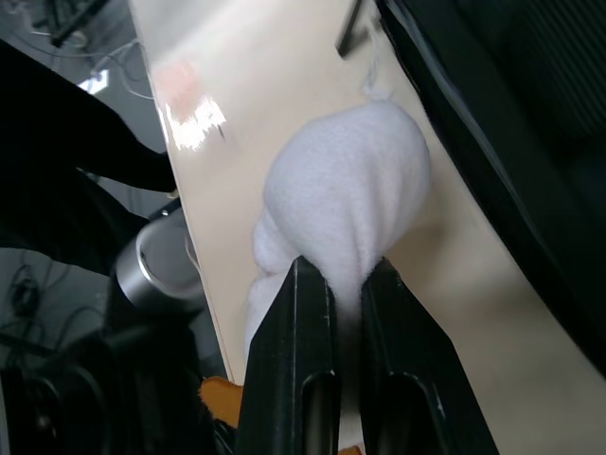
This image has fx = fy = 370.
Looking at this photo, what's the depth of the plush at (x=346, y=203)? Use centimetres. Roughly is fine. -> I'd estimate 8 centimetres.
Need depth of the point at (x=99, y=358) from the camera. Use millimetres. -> I'd estimate 263 millimetres.
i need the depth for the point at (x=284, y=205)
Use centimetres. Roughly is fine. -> Looks like 8 centimetres.
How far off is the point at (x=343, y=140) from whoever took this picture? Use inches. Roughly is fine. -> 3 inches, roughly.
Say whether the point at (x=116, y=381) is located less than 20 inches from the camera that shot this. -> Yes.
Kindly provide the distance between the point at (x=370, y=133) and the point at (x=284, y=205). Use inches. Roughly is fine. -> 1 inch
